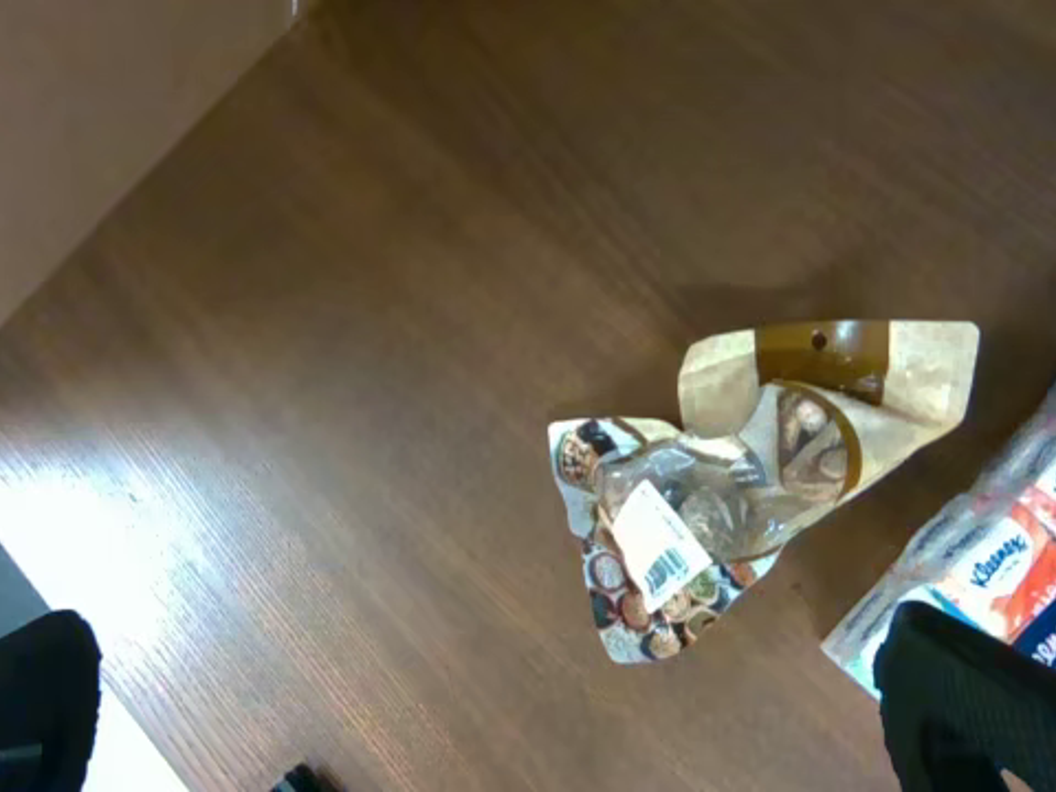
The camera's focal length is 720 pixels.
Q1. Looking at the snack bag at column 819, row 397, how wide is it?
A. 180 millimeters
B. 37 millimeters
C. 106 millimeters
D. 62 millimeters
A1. C

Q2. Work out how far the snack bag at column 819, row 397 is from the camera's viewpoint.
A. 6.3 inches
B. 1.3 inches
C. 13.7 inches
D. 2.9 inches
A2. C

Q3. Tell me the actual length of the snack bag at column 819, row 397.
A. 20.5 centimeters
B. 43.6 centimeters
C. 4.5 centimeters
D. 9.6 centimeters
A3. A

